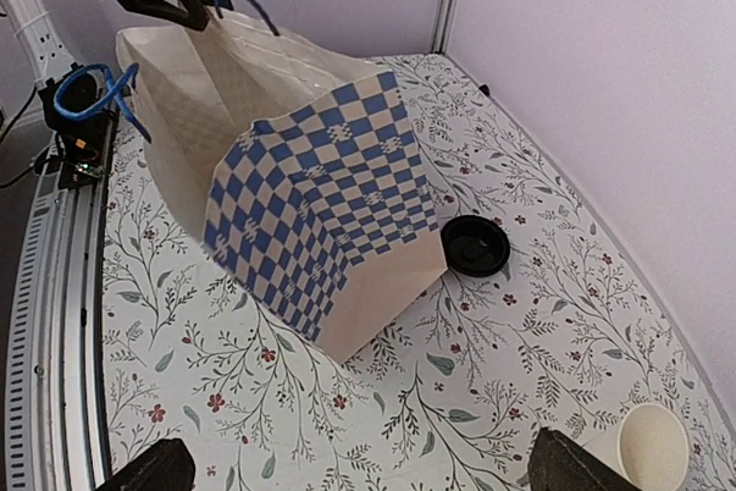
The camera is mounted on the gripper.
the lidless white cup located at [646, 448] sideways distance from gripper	Right 27.5cm
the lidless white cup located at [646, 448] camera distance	29.5cm
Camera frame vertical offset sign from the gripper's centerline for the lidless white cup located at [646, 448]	Down
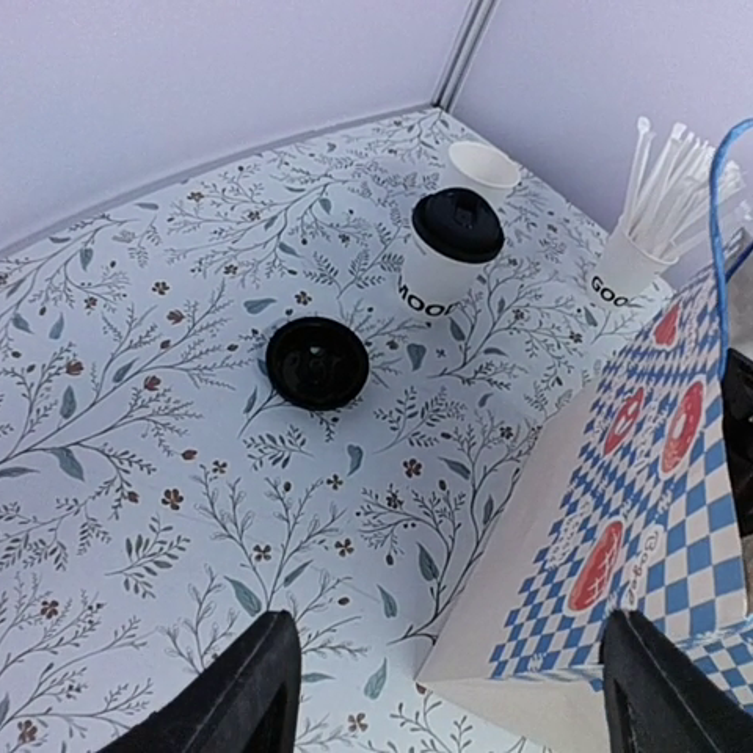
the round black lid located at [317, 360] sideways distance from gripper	Left 11.9cm
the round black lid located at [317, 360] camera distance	46.4cm
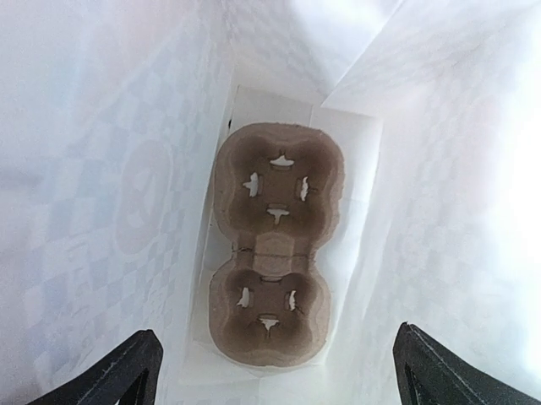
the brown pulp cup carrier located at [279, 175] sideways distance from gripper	Right 0.7cm
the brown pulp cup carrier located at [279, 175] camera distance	27.1cm
